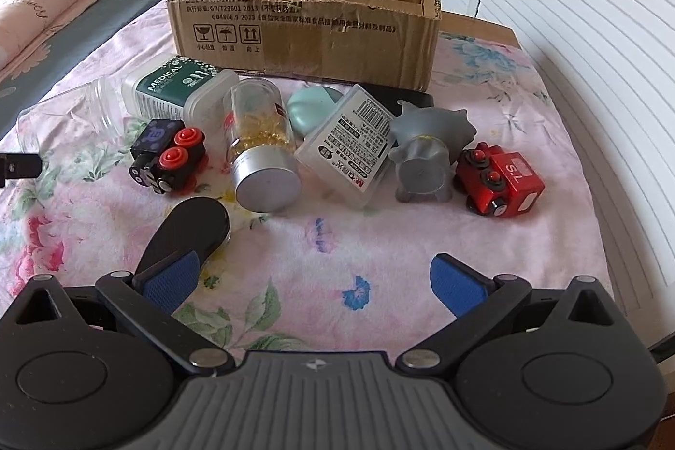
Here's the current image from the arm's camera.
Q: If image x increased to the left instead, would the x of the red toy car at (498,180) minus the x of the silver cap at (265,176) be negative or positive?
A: negative
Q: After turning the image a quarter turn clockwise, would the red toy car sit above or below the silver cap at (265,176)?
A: below
